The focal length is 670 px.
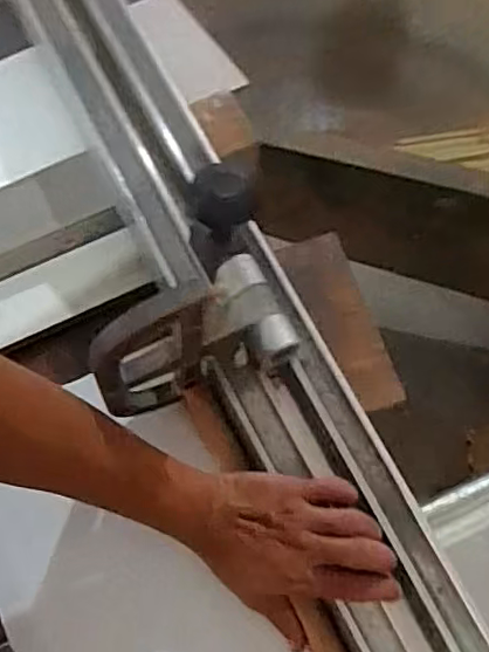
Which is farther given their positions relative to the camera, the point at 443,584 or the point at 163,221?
the point at 163,221

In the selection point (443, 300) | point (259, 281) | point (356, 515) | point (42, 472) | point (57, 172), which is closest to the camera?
point (42, 472)

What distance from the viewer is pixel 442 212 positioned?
3.924ft

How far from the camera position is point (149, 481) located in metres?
0.435

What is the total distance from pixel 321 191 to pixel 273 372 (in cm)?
71.2

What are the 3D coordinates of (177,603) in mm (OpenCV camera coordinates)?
(-52, 217, 497)

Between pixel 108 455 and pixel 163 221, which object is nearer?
pixel 108 455

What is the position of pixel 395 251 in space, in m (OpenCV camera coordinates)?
(0.267, -0.128, 1.296)

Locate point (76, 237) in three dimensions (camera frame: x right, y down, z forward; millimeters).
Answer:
(-161, -83, 641)

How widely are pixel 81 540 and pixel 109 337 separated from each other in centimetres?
19.6

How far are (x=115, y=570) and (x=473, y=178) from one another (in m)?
0.983

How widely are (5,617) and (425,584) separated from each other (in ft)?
1.022

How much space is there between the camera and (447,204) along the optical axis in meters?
1.185

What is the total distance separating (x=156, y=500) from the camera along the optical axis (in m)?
0.441

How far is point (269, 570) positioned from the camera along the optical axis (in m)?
0.448

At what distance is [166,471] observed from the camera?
1.469 ft

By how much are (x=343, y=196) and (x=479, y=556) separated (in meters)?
0.758

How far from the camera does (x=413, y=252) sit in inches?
50.91

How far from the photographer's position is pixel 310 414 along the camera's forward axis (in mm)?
511

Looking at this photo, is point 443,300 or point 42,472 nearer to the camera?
point 42,472

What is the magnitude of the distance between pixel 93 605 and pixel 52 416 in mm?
204

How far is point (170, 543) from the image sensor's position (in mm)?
510

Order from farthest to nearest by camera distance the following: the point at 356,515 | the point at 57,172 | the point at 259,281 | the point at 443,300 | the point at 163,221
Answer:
the point at 443,300 > the point at 57,172 > the point at 163,221 > the point at 259,281 > the point at 356,515
